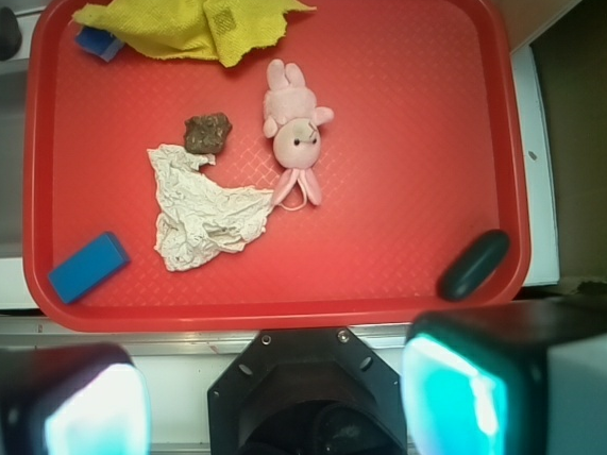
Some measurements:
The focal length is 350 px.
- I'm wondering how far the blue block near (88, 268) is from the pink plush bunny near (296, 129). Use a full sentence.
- Measured point to point, the pink plush bunny near (296, 129) and the blue block near (88, 268) are 20.1 centimetres apart.
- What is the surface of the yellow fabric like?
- It has a bumpy, woven-looking texture.
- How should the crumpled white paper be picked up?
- Pinch a raised fold gently and lift slowly so it doesn't tear.
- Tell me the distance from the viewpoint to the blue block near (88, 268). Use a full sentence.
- Seen from the camera, the blue block near (88, 268) lies at a depth of 27.0 centimetres.
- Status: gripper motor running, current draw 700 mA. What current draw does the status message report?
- 700 mA
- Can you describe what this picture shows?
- A tray seen from above holds a small stuffed toy, crumpled paper, a cloth, a brown lump, blue blocks and a dark rounded object, with a gripper at the bottom edge.
